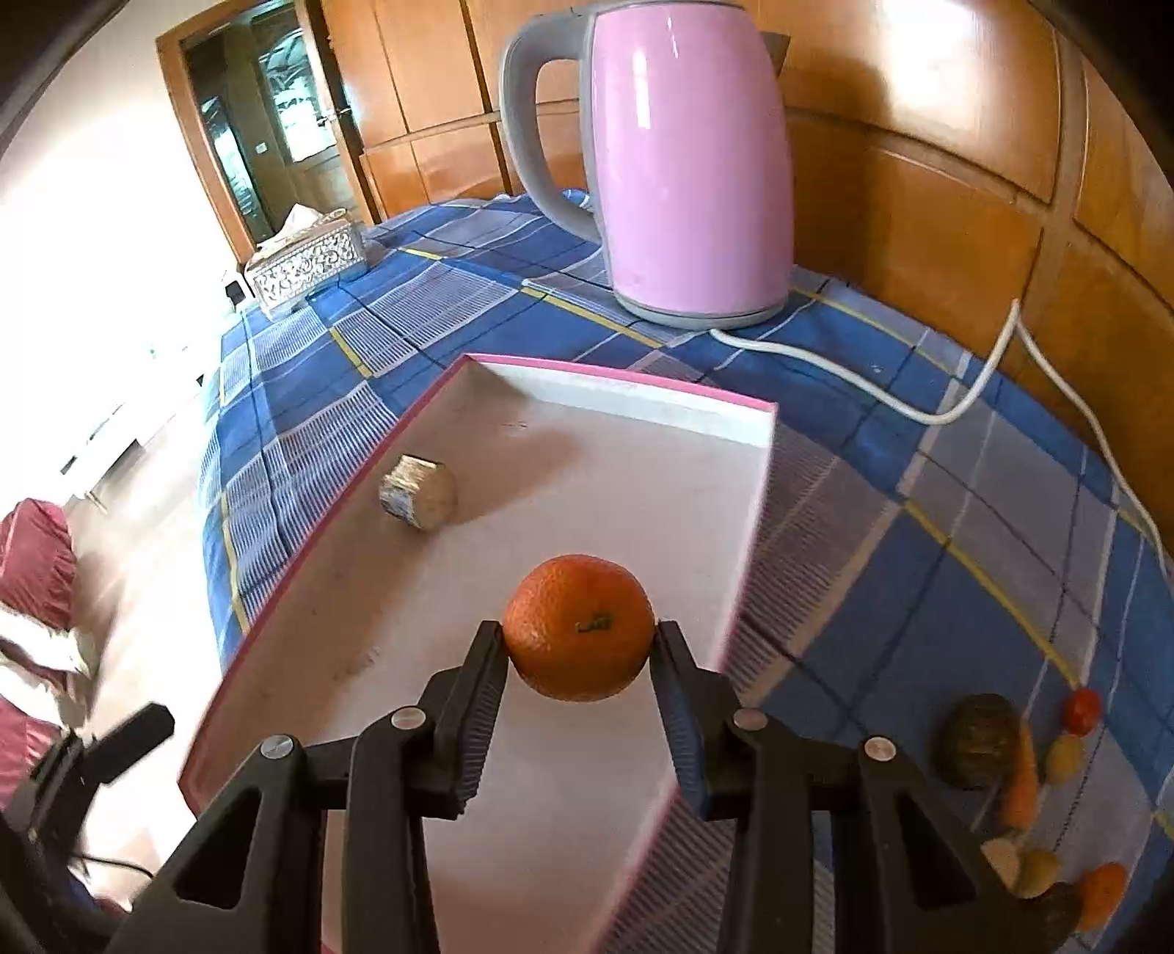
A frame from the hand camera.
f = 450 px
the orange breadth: 1.5 in.
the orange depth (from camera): 4.1 in.
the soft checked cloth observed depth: 7.1 in.
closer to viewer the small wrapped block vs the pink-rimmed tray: The pink-rimmed tray.
